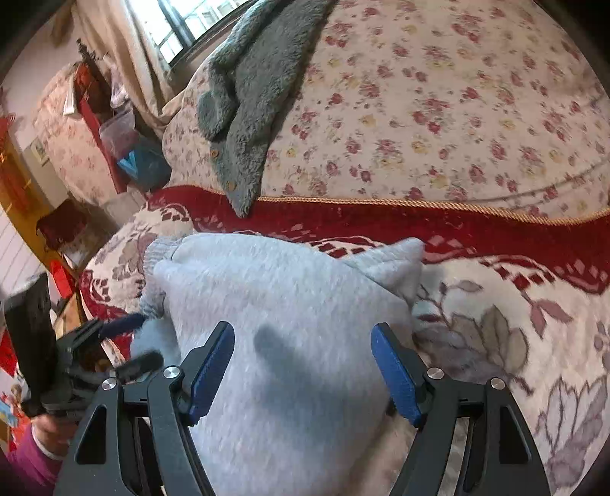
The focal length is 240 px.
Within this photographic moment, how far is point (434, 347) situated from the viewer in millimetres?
189

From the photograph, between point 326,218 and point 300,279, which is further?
point 326,218

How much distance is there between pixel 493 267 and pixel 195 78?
866mm

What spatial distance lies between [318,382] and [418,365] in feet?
0.218

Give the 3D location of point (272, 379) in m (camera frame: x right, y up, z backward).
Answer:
(-0.017, -0.070, -0.127)

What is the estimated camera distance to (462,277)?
0.753 ft

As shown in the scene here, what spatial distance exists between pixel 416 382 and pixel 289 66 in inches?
20.37

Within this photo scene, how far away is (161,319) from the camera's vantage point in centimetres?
20.7

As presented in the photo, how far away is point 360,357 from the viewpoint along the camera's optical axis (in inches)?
5.18

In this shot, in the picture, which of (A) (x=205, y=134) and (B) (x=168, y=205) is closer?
(A) (x=205, y=134)

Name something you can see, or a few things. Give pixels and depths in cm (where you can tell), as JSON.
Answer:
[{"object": "plastic box", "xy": [114, 130]}, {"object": "pants", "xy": [275, 305], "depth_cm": 14.5}]

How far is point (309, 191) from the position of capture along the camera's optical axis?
456 millimetres

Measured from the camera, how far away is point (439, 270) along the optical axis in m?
0.256

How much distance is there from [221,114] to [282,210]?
285 mm

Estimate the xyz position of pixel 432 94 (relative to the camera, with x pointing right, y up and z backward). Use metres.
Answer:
(0.215, 0.278, -0.265)

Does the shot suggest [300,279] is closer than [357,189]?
Yes

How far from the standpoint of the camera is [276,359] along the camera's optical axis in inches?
5.19

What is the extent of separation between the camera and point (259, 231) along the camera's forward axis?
1.697 feet
